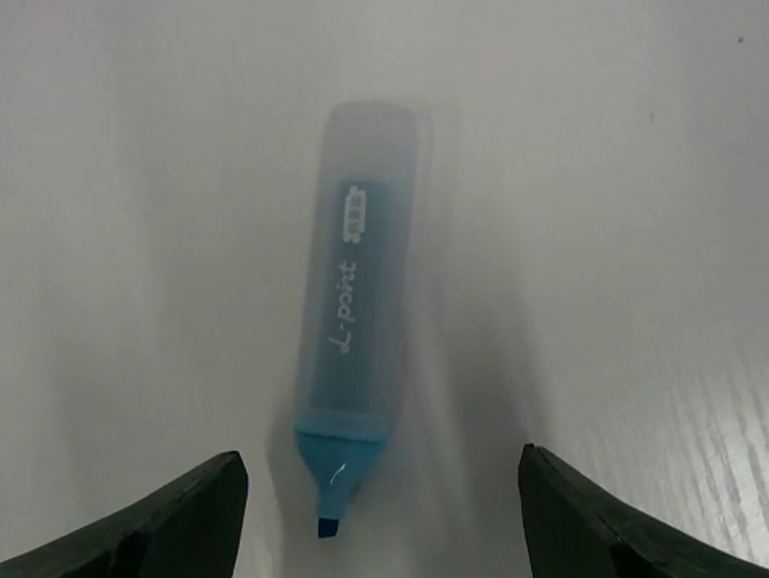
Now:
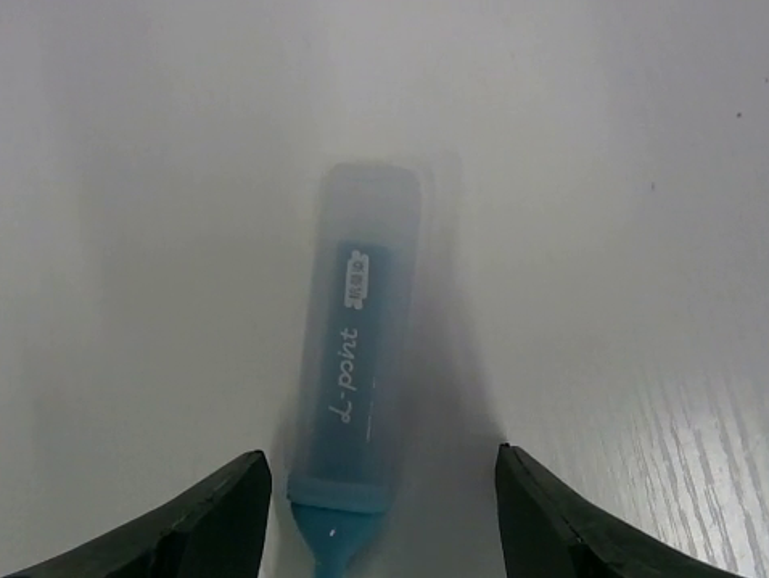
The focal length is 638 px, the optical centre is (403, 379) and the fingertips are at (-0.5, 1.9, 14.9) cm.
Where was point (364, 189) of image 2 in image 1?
[362, 128]
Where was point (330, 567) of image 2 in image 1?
[333, 494]
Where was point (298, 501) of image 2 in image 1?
[301, 430]
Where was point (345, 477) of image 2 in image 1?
[345, 406]
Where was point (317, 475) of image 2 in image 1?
[318, 405]
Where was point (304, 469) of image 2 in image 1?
[306, 401]
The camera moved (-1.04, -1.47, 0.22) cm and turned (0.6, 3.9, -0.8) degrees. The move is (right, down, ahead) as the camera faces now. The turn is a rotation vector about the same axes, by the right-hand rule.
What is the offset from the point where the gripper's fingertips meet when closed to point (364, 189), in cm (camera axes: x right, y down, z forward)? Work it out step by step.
Same point in image 1: (362, 128)
Lens distortion: small
Corrected for the turn = (362, 128) rotated by (-0.6, -3.9, 0.8) degrees = (322, 133)
Parallax in y = 133 − 189 = -56 px
Pixels from centre = 133 − 379 = -246 px
Depth = (focal length × move down − pixels from centre × move ahead) ÷ parallax = (638 × (-1.47) − (-246) × 0.22) ÷ (-56) = (-937.86 − (-54.12)) ÷ (-56) = -883.74 ÷ (-56) = 15.8 cm
Right of the camera = (x − centre x) × depth ÷ focal length = (364 − 403) × 15.8 ÷ 638 = -1.0 cm
Down from the camera = (y − centre y) × depth ÷ focal length = (189 − 379) × 15.8 ÷ 638 = -4.7 cm
From the fingertips = (right, down, depth) − fingertips = (-1.0, -4.7, 15.8) − (-0.5, 1.9, 14.9) = (-0.5, -6.6, 0.9) cm
Would the fingertips close on that exact spot? no
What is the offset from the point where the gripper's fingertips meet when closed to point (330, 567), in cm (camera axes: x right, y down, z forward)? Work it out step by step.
Same point in image 1: (333, 494)
Lens distortion: small
Corrected for the turn = (333, 494) rotated by (-0.6, -3.9, 0.8) degrees = (287, 501)
Parallax in y = 501 − 567 = -66 px
Pixels from centre = 501 − 379 = 122 px
Depth = (focal length × move down − pixels from centre × move ahead) ÷ parallax = (638 × (-1.47) − 122 × 0.22) ÷ (-66) = (-937.86 − 26.84) ÷ (-66) = -964.7 ÷ (-66) = 14.6 cm
Right of the camera = (x − centre x) × depth ÷ focal length = (330 − 403) × 14.6 ÷ 638 = -1.7 cm
Down from the camera = (y − centre y) × depth ÷ focal length = (567 − 379) × 14.6 ÷ 638 = 4.3 cm
From the fingertips = (right, down, depth) − fingertips = (-1.7, 4.3, 14.6) − (-0.5, 1.9, 14.9) = (-1.2, 2.4, -0.3) cm
Would the fingertips close on that exact spot? maybe
